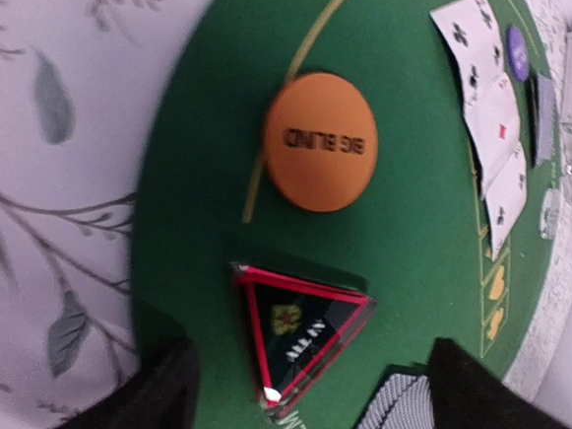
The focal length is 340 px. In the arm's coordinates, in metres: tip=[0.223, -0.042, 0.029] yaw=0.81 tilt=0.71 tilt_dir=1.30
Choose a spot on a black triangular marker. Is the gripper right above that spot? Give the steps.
Black triangular marker: at (300, 328)
Going straight down, the gripper lands at: (280, 332)
Error right in the image ≈ 0.009 m
Error up in the image ≈ -0.001 m
Image right, in the arm's axes = (cos(yaw), sin(yaw)) = (cos(0.81), sin(0.81)) = (0.689, 0.724)
Image up, in the arm's axes = (-sin(yaw), cos(yaw)) = (-0.724, 0.689)
Move = error right × image right + error up × image up = 0.009 × (0.689, 0.724) + (-0.001) × (-0.724, 0.689) = (0.007, 0.006) m
Goal = tip + move = (0.223, -0.042) + (0.007, 0.006) = (0.230, -0.036) m
Distance to move = √(0.007² + 0.006²) = 0.009 m
Lined up (within 0.02 m)? 0.009 < 0.02, so yes
